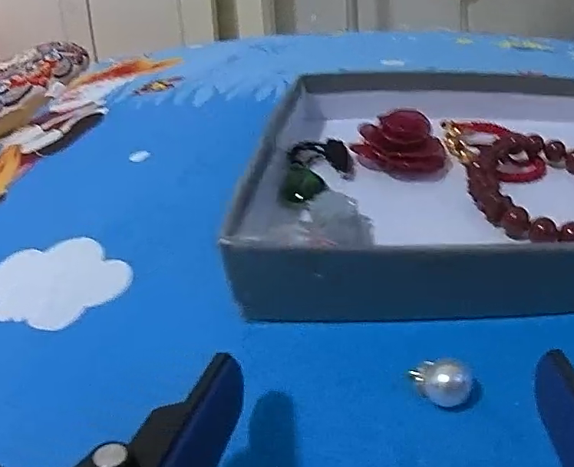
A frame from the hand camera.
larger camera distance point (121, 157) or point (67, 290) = point (121, 157)
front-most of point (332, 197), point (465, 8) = point (332, 197)
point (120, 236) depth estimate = 21.9cm
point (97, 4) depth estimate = 96.2cm
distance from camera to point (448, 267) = 13.3cm
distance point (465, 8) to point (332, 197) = 88.4cm
